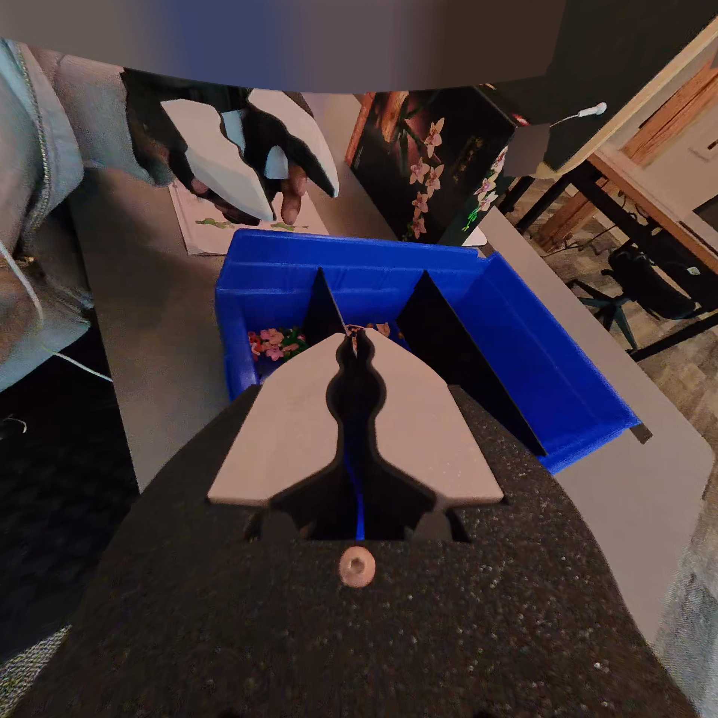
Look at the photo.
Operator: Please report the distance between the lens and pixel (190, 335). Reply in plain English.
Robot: In this image, the depth of pixel (190, 335) is roughly 25.9 centimetres.
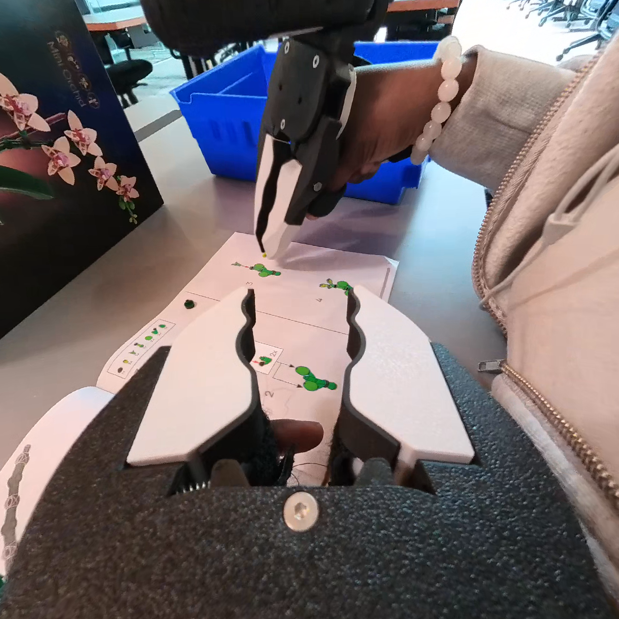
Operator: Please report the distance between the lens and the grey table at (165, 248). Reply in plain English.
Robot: In this image, the depth of the grey table at (165, 248) is roughly 30.6 centimetres.
